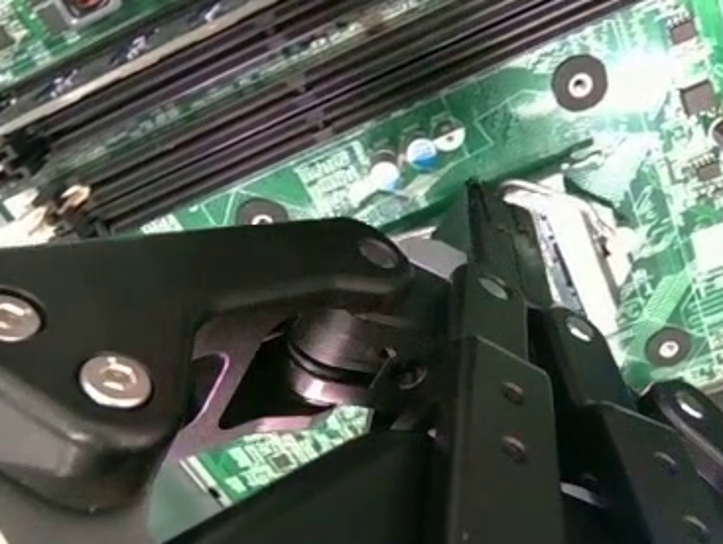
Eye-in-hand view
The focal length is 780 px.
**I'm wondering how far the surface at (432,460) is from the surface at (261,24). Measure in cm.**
Taking depth into account, the surface at (261,24) and the surface at (432,460) are 9.6 cm apart.

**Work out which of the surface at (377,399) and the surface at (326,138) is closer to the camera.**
Of the surface at (326,138) and the surface at (377,399), the one nearer the lens is the surface at (377,399).

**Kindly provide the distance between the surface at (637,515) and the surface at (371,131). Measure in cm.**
The direct distance between the surface at (637,515) and the surface at (371,131) works out to 10.5 cm.

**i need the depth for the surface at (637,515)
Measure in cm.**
Looking through the camera, the surface at (637,515) is about 8.3 cm away.

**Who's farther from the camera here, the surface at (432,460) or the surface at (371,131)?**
Of the surface at (432,460) and the surface at (371,131), the more distant from the viewpoint is the surface at (371,131).

